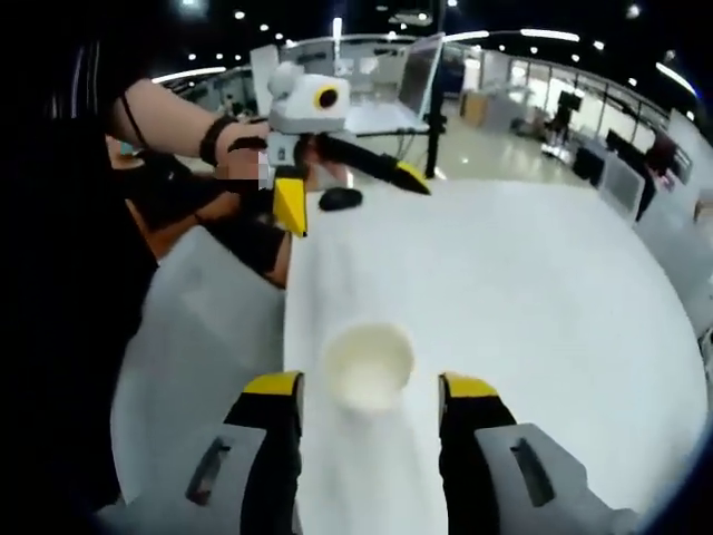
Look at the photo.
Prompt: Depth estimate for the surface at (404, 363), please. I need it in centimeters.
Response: 17.1

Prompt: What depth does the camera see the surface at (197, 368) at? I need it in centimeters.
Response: 19.6

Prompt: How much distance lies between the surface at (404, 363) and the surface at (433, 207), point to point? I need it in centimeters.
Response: 40.8

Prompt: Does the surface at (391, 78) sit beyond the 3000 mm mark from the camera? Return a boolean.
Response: True

